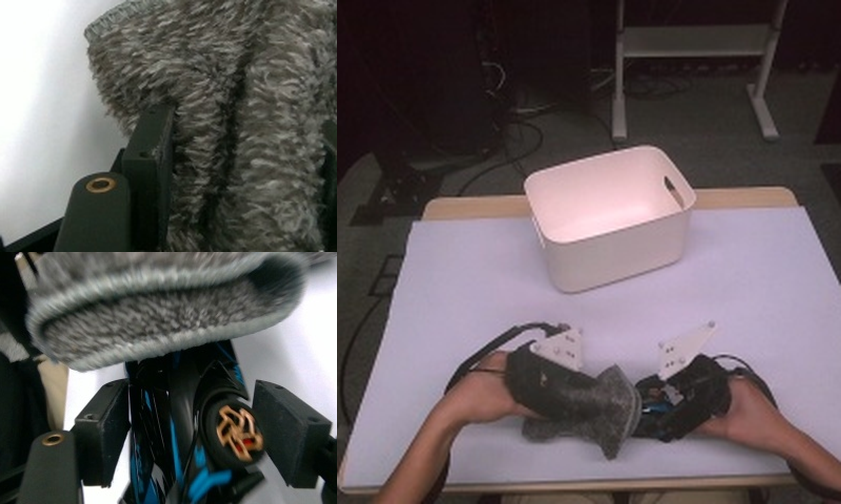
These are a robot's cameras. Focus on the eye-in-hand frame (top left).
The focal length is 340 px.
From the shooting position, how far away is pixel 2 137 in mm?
178

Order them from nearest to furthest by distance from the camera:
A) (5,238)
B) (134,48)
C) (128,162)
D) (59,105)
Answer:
(128,162) < (134,48) < (5,238) < (59,105)

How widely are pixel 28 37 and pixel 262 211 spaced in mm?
176

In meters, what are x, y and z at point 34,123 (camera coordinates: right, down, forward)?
(-0.069, -0.001, 0.180)

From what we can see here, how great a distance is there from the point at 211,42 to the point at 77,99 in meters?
0.11

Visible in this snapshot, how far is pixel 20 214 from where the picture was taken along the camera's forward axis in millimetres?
165

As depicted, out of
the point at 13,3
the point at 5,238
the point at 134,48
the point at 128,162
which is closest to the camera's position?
the point at 128,162

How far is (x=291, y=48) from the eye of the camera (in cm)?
7.8

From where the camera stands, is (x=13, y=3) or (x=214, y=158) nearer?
(x=214, y=158)

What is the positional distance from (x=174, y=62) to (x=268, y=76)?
0.03 m

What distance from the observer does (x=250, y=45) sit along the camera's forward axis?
0.09 metres

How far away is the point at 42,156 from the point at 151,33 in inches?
4.23

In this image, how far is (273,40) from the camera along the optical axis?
8.0cm

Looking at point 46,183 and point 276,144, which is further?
point 46,183

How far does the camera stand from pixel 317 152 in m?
0.07

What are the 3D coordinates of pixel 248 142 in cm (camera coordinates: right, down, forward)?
(1.9, 0.4, 7.7)

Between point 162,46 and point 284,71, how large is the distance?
0.113ft

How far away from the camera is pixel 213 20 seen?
0.294ft

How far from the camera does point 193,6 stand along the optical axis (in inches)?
3.54

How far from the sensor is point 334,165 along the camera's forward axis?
7.1 centimetres

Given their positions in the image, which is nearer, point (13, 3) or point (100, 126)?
point (100, 126)

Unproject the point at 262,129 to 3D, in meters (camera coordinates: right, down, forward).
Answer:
(0.022, 0.001, 0.076)

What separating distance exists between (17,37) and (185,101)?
147mm
